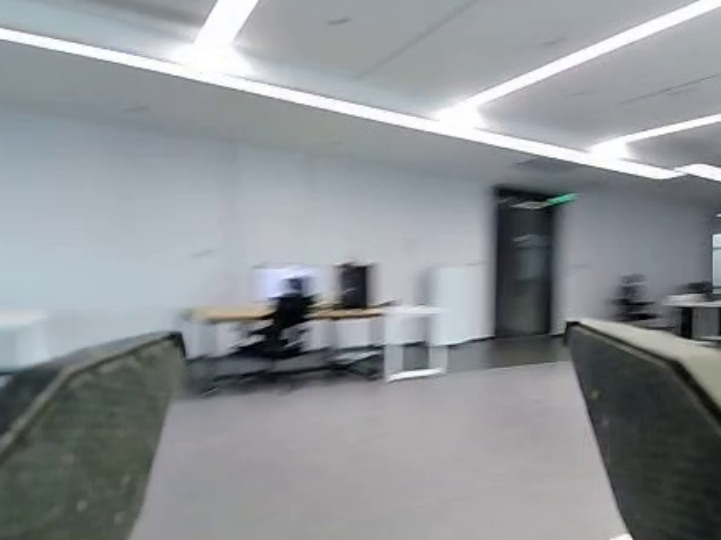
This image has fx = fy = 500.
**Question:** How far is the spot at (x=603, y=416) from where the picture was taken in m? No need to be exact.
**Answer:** Roughly 0.08 m

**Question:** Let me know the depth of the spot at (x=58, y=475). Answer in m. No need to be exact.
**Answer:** Roughly 0.05 m

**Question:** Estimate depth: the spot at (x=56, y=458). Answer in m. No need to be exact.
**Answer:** Roughly 0.05 m

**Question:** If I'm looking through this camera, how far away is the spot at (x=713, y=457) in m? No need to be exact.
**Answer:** Roughly 0.06 m

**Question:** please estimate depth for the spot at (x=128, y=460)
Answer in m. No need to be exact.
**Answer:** Roughly 0.06 m

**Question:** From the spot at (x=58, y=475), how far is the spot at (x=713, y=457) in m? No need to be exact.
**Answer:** Roughly 0.07 m

